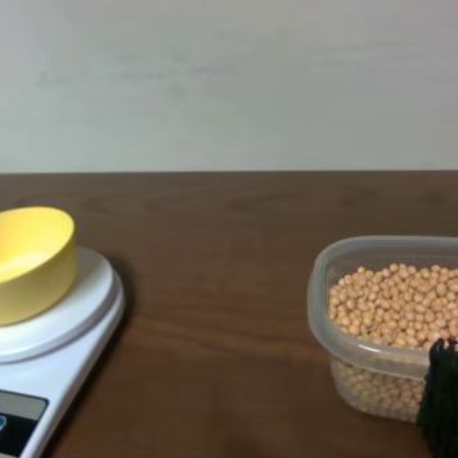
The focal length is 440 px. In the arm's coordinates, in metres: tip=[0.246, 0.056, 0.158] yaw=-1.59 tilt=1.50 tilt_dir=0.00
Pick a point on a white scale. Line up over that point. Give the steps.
White scale: pixel (37, 354)
Going straight down, the gripper lands: below the image
Offset right in the image ≈ -0.133 m
Offset up in the image ≈ 0.164 m
Image right, in the arm's axes = (cos(yaw), sin(yaw)) = (cos(-1.59), sin(-1.59)) = (-0.019, -1.000)
Image up, in the arm's axes = (-sin(yaw), cos(yaw)) = (1.000, -0.019)
Move = offset right × image right + offset up × image up = -0.133 × (-0.019, -1.000) + 0.164 × (1.000, -0.019) = (0.167, 0.130) m
New position = tip + move = (0.246, 0.056) + (0.167, 0.130) = (0.413, 0.186) m
Length of the move = √(0.167² + 0.130²) = 0.212 m
Lined up already (within 0.02 m)? 0.212 ≥ 0.02, so no
